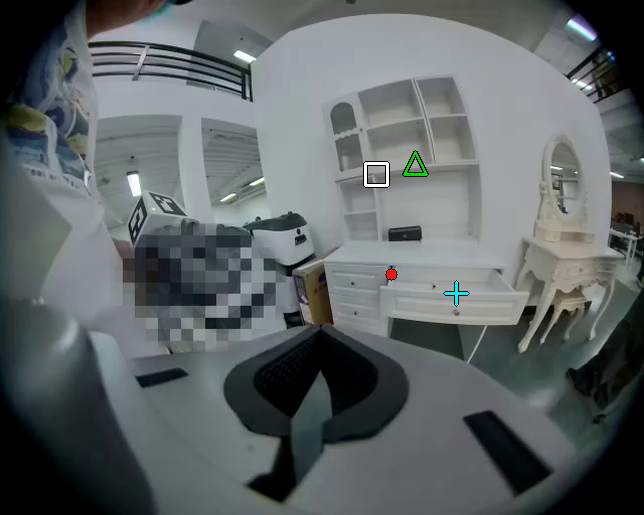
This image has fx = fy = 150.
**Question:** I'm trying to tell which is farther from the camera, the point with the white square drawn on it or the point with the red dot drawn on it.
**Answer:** the point with the white square drawn on it

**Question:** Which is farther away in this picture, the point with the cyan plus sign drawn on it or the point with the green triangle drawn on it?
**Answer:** the point with the green triangle drawn on it

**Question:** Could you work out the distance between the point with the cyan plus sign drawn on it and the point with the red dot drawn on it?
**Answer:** 0.321m

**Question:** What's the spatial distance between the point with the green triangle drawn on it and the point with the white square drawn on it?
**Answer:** 0.359m

